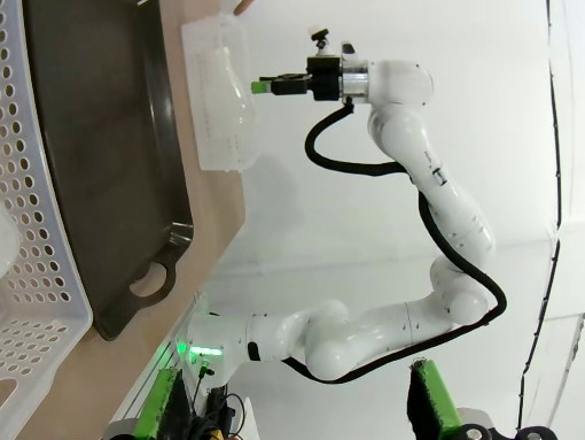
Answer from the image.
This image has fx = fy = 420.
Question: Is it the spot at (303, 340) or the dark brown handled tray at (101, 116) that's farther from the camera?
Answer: The spot at (303, 340).

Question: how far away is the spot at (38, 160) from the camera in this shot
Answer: Approx. 222mm.

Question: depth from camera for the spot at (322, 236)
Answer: Approx. 1801mm.

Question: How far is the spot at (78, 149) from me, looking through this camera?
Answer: Approx. 367mm.

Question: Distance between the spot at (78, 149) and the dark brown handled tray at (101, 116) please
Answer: Approx. 63mm.

